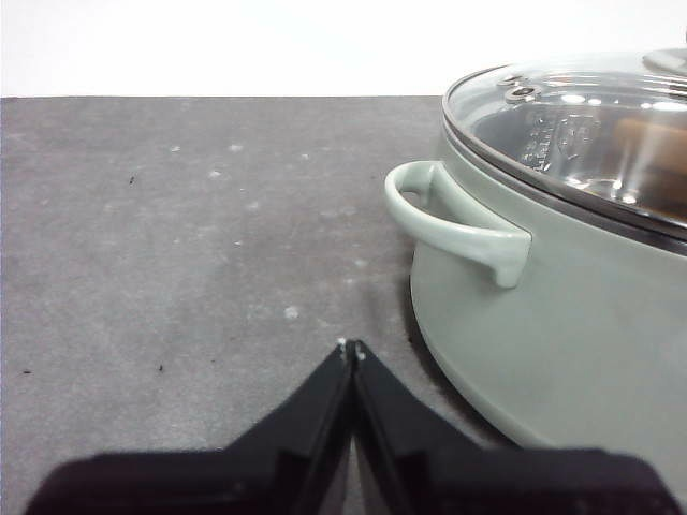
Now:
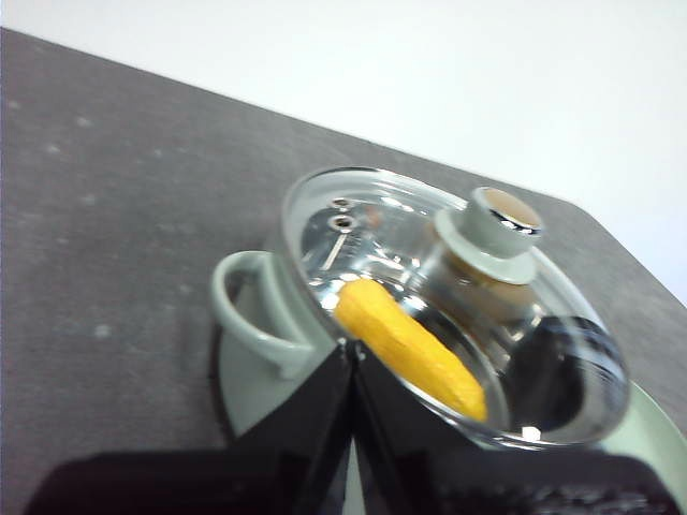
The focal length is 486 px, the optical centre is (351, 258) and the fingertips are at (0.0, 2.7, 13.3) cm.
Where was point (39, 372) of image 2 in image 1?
[241, 357]
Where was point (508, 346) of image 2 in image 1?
out of view
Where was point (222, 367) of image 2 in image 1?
[420, 319]
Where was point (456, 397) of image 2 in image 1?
out of view
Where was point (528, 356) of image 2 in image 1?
out of view
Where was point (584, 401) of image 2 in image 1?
out of view
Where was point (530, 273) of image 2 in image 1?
out of view
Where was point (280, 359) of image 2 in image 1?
[490, 257]
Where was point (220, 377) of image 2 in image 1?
[421, 331]
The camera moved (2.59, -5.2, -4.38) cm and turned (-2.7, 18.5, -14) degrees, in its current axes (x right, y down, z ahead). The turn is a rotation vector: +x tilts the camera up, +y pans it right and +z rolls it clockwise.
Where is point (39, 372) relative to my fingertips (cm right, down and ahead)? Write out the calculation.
In image 1: (241, 357)
Lens distortion: small
Without the rotation = (241, 357) rotated by (2.7, -18.5, 14) degrees = (37, 292)
Parallax in y = 292 − 372 = -80 px
Pixels from centre = 292 − 258 = 34 px
Depth = (focal length × move down − pixels from centre × move ahead) / parallax = (486 × (-5.2) − 34 × (-4.38)) / (-80) = (-2527.2 − (-148.92)) / (-80) = -2378.28 / (-80) = 29.7 cm
Right of the camera = (x − centre x) × depth / focal length = (39 − 351) × 29.7 / 486 = -19.1 cm
Down from the camera = (y − centre y) × depth / focal length = (372 − 258) × 29.7 / 486 = 7.0 cm
From the fingertips = (right, down, depth) − fingertips = (-19.1, 7.0, 29.7) − (0.0, 2.7, 13.3) = (-19.1, 4.3, 16.4) cm
Between the fingers? no
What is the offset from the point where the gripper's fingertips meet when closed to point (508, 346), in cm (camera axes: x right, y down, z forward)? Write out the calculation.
In image 1: out of view, so can't triangulate
Depth ≈ 37.1 cm
Right of the camera = (x − centre x) × depth / focal length = (508 − 351) × 37.1 / 486 = 12.0 cm
Down from the camera = (y − centre y) × depth / focal length = (346 − 258) × 37.1 / 486 = 6.7 cm
From the fingertips = (right, down, depth) − fingertips = (12.0, 6.7, 37.1) − (0.0, 2.7, 13.3) = (12.0, 4.0, 23.8) cm
Between the fingers? no
